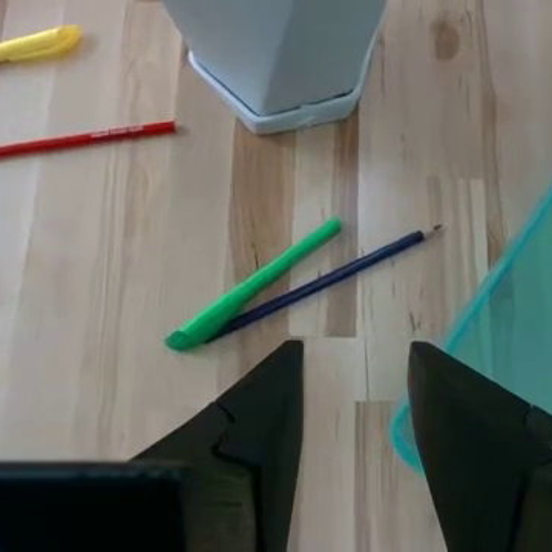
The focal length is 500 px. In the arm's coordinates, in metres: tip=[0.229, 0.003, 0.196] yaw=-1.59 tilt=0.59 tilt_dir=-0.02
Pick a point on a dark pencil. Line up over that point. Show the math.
Dark pencil: at (266, 308)
Where the gripper would land: (337, 389)
Offset right in the picture ≈ -0.047 m
Offset up in the picture ≈ 0.051 m
Picture right, in the arm's axes = (cos(yaw), sin(yaw)) = (cos(-1.59), sin(-1.59)) = (-0.019, -1.000)
Picture up, in the arm's axes = (-sin(yaw), cos(yaw)) = (1.000, -0.019)
Move = offset right × picture right + offset up × picture up = -0.047 × (-0.019, -1.000) + 0.051 × (1.000, -0.019) = (0.052, 0.046) m
Target = tip + move = (0.229, 0.003) + (0.052, 0.046) = (0.281, 0.049) m
Length of the move = √(0.052² + 0.046²) = 0.069 m
Lined up already (within 0.02 m)? 0.069 ≥ 0.02, so no
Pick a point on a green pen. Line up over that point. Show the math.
Green pen: at (198, 330)
Where the gripper would land: (337, 389)
Offset right in the picture ≈ -0.089 m
Offset up in the picture ≈ 0.036 m
Picture right, in the arm's axes = (cos(yaw), sin(yaw)) = (cos(-1.59), sin(-1.59)) = (-0.019, -1.000)
Picture up, in the arm's axes = (-sin(yaw), cos(yaw)) = (1.000, -0.019)
Move = offset right × picture right + offset up × picture up = -0.089 × (-0.019, -1.000) + 0.036 × (1.000, -0.019) = (0.038, 0.088) m
Target = tip + move = (0.229, 0.003) + (0.038, 0.088) = (0.267, 0.091) m
Length of the move = √(0.038² + 0.088²) = 0.096 m
Lined up already (within 0.02 m)? 0.096 ≥ 0.02, so no
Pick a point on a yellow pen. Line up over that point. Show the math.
Yellow pen: at (51, 43)
Where the gripper would land: (337, 389)
Offset right in the picture ≈ -0.208 m
Offset up in the picture ≈ 0.246 m
Picture right, in the arm's axes = (cos(yaw), sin(yaw)) = (cos(-1.59), sin(-1.59)) = (-0.019, -1.000)
Picture up, in the arm's axes = (-sin(yaw), cos(yaw)) = (1.000, -0.019)
Move = offset right × picture right + offset up × picture up = -0.208 × (-0.019, -1.000) + 0.246 × (1.000, -0.019) = (0.250, 0.203) m
Target = tip + move = (0.229, 0.003) + (0.250, 0.203) = (0.479, 0.206) m
Length of the move = √(0.250² + 0.203²) = 0.322 m
Lined up already (within 0.02 m)? 0.322 ≥ 0.02, so no
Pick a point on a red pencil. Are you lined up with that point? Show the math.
Red pencil: at (75, 140)
Where the gripper would land: (337, 389)
Offset right in the picture ≈ -0.182 m
Offset up in the picture ≈ 0.170 m
Picture right, in the arm's axes = (cos(yaw), sin(yaw)) = (cos(-1.59), sin(-1.59)) = (-0.019, -1.000)
Picture up, in the arm's axes = (-sin(yaw), cos(yaw)) = (1.000, -0.019)
Move = offset right × picture right + offset up × picture up = -0.182 × (-0.019, -1.000) + 0.170 × (1.000, -0.019) = (0.173, 0.179) m
Target = tip + move = (0.229, 0.003) + (0.173, 0.179) = (0.402, 0.182) m
Length of the move = √(0.173² + 0.179²) = 0.249 m
Lined up (within 0.02 m)? 0.249 ≥ 0.02, so no
